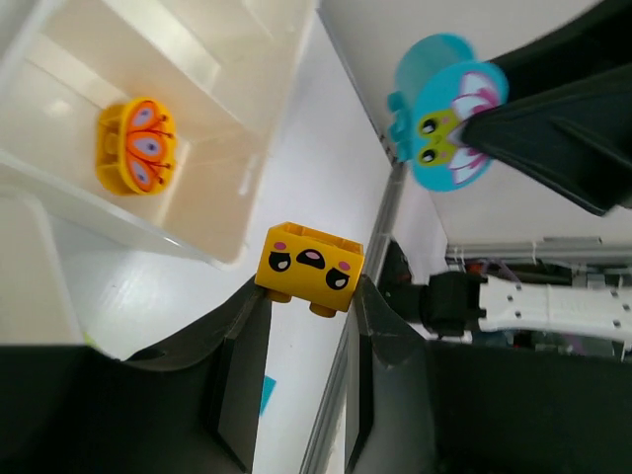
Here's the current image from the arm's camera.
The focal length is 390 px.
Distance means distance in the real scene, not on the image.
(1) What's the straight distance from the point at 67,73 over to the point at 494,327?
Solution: roughly 0.513m
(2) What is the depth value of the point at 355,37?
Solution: roughly 0.571m
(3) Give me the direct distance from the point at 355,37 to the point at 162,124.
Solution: roughly 0.419m
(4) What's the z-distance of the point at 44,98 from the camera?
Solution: roughly 0.230m
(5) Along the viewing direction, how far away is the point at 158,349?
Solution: roughly 0.078m
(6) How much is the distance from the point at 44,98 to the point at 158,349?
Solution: roughly 0.227m
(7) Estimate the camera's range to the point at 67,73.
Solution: roughly 0.240m
